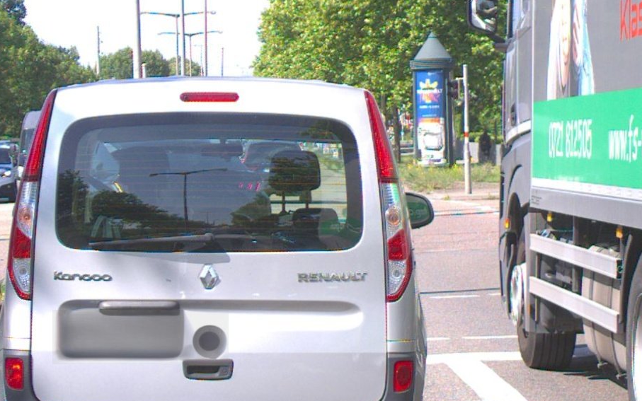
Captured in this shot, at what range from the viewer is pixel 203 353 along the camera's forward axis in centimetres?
943

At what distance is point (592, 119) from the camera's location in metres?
13.9

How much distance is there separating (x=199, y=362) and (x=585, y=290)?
6257 mm

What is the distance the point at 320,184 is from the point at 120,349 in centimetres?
199

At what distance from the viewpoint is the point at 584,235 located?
15.7 m

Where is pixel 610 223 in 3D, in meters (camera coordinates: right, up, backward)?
(1.60, -0.13, -13.46)

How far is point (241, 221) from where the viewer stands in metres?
9.78

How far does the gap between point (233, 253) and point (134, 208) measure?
864 millimetres

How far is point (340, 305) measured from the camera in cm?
933

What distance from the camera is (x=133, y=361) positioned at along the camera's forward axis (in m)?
9.53

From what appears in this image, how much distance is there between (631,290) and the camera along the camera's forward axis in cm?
1288

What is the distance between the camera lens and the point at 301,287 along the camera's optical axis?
30.4ft

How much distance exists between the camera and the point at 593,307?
46.1 ft

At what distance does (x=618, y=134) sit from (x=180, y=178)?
116 inches

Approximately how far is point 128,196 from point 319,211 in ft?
6.85

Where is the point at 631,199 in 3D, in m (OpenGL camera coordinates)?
(1.57, 0.01, -12.41)

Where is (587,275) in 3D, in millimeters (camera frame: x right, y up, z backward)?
(1612, -449, -14759)
